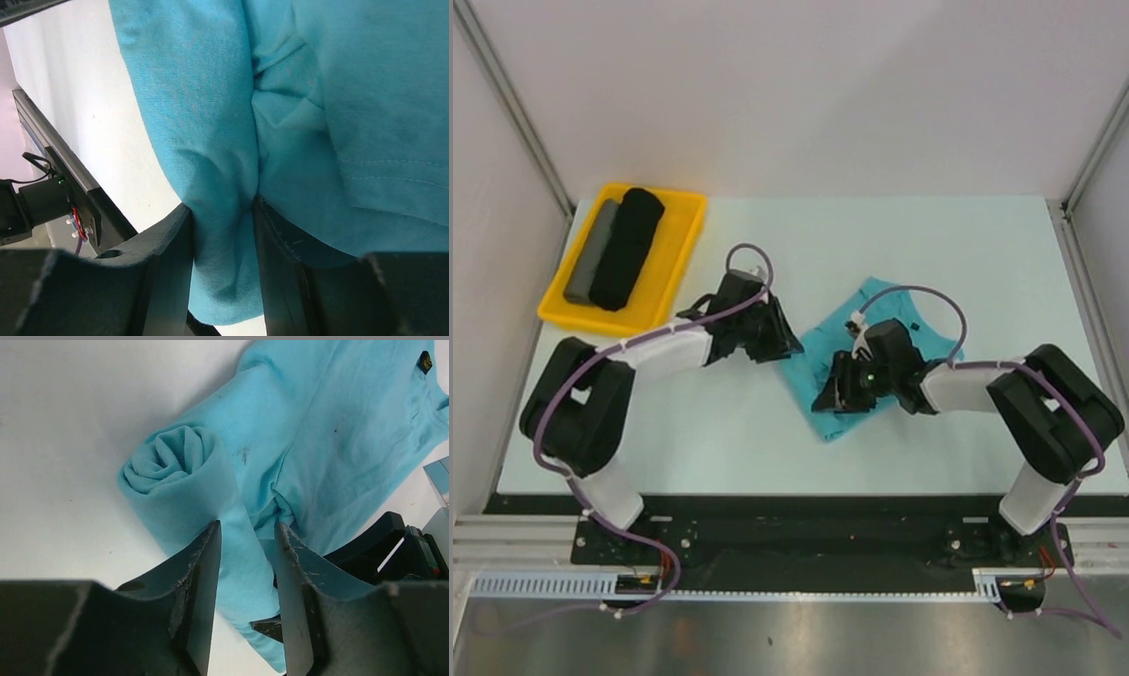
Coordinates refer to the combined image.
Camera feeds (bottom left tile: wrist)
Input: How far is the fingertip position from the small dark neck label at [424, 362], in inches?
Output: approx 10.2 in
